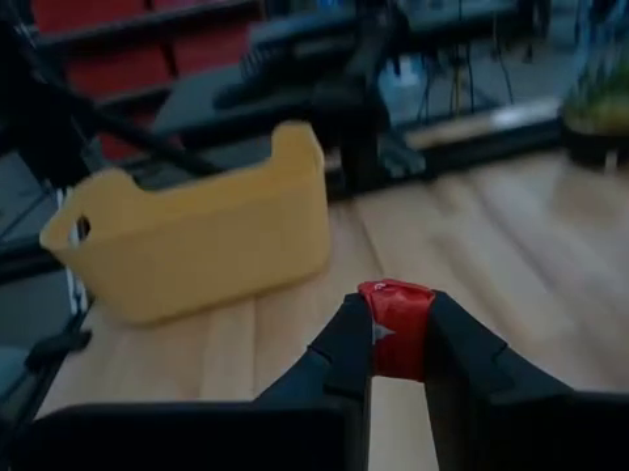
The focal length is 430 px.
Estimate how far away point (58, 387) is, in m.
0.391
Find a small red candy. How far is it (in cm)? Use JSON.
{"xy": [399, 330], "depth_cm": 9.6}
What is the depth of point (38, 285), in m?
0.550
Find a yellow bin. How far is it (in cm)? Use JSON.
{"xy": [194, 238], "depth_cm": 38.5}
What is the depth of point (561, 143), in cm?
60.3
